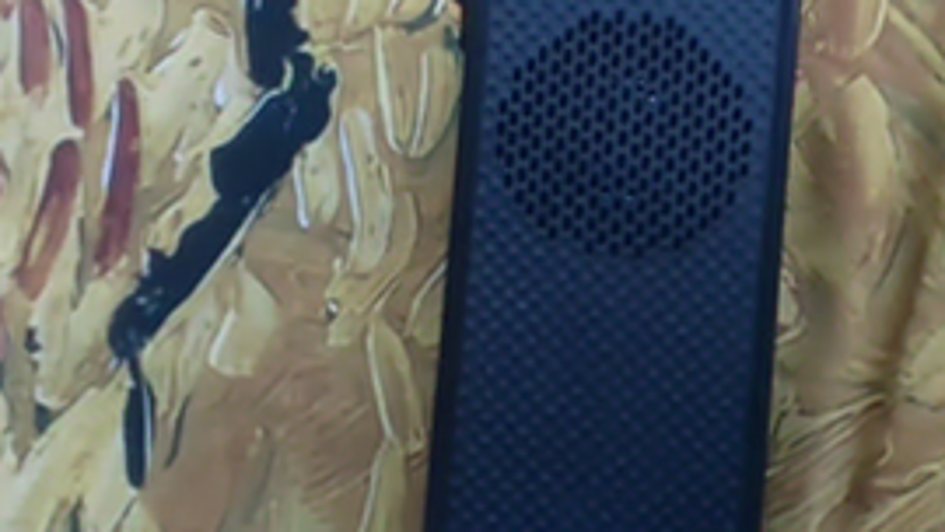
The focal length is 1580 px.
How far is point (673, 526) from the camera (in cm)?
27.1
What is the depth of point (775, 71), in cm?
27.5
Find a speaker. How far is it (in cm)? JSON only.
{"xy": [628, 99], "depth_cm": 27.4}
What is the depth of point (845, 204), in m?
0.331
